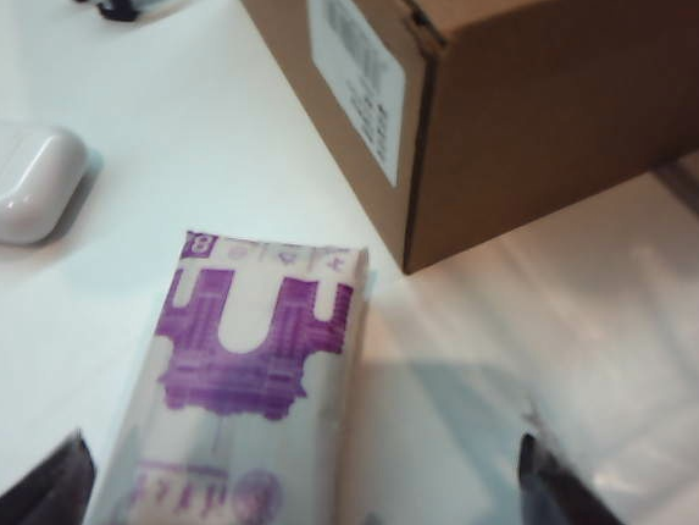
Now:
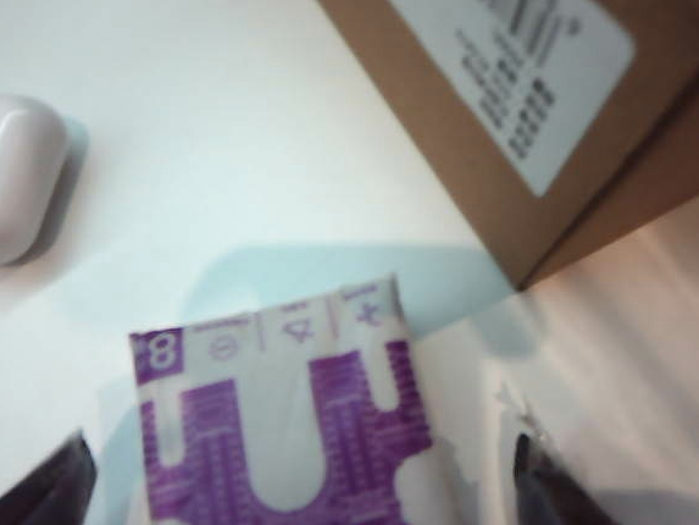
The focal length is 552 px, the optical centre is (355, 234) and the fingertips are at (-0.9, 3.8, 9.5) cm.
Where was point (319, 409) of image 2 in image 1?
[277, 303]
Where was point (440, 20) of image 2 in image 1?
[338, 74]
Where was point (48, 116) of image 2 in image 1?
[76, 141]
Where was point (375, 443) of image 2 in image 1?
[303, 334]
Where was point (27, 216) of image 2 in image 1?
[52, 208]
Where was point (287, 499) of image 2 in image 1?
[235, 345]
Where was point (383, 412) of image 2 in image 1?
[317, 320]
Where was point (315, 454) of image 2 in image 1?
[263, 327]
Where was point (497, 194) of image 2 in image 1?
[380, 195]
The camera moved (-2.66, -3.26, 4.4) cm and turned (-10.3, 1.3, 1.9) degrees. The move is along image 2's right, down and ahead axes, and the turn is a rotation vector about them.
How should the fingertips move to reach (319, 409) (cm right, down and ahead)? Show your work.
In image 1: (277, 303)
Lens distortion: small
With the camera's turn undone = (277, 303) rotated by (10.3, -1.3, -1.9) degrees = (265, 206)
Shift in y = 206 − 409 = -203 px
Pixels from centre = 206 − 234 = -28 px
Depth = (focal length × move down − pixels from centre × move ahead) / shift = (552 × (-3.26) − (-28) × 4.4) / (-203) = (-1799.52 − (-123.2)) / (-203) = -1676.32 / (-203) = 8.3 cm
Right of the camera = (x − centre x) × depth / focal length = (319 − 355) × 8.3 / 552 = -0.5 cm
Down from the camera = (y − centre y) × depth / focal length = (409 − 234) × 8.3 / 552 = 2.6 cm
Offset = (right, down, depth) − fingertips = (-0.5, 2.6, 8.3) − (-0.9, 3.8, 9.5) = (0.4, -1.2, -1.2) cm
If I closed now, would that point be between the fingertips? maybe
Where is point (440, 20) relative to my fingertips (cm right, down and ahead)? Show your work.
In image 1: (338, 74)
Lens distortion: small
With the camera's turn undone = (338, 74) rotated by (10.3, -1.3, -1.9) degrees = (316, -40)
Shift in x = 316 − 440 = -124 px
Pixels from centre = 316 − 355 = -39 px
Depth = (focal length × move right − pixels from centre × move ahead) / shift = (552 × (-2.66) − (-39) × 4.4) / (-124) = (-1468.32 − (-171.6)) / (-124) = -1296.72 / (-124) = 10.5 cm
Right of the camera = (x − centre x) × depth / focal length = (440 − 355) × 10.5 / 552 = 1.6 cm
Down from the camera = (y − centre y) × depth / focal length = (20 − 234) × 10.5 / 552 = -4.1 cm
Offset = (right, down, depth) − fingertips = (1.6, -4.1, 10.5) − (-0.9, 3.8, 9.5) = (2.5, -7.9, 1.0) cm
If I closed now, would that point be between the fingertips? no
